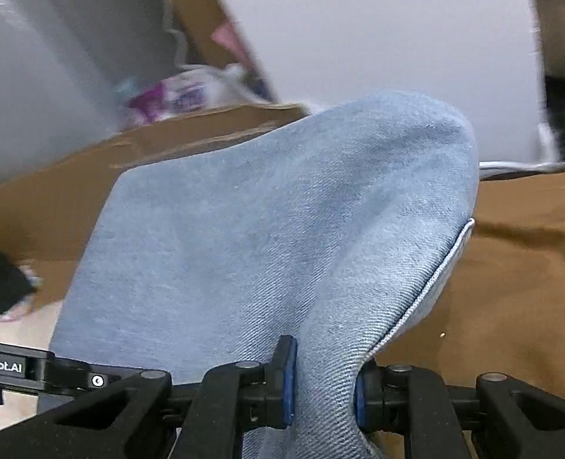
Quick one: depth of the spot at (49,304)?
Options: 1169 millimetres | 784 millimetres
784 millimetres

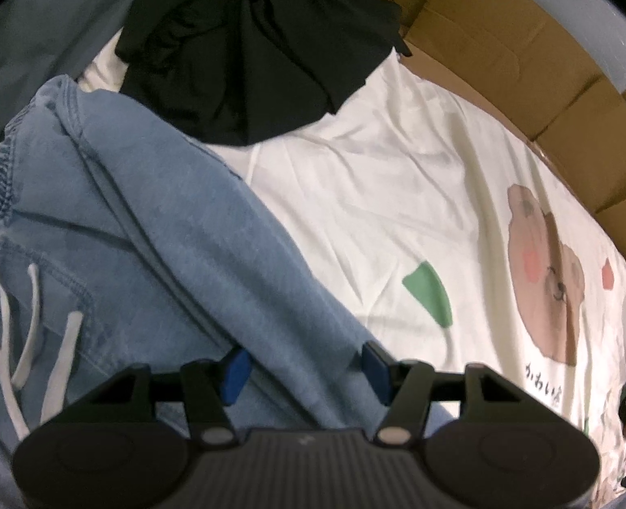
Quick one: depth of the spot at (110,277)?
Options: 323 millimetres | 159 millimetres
159 millimetres

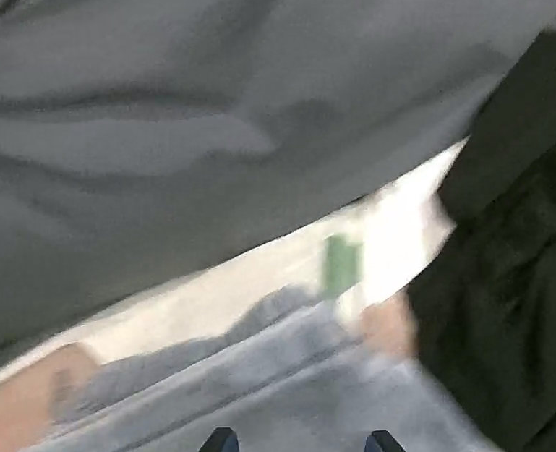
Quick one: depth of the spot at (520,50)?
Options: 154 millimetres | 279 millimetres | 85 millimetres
279 millimetres

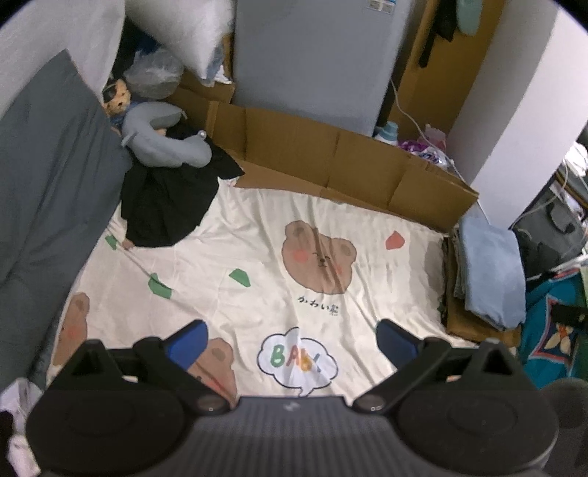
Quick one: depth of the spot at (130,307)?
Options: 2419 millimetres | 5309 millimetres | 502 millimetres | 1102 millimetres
502 millimetres

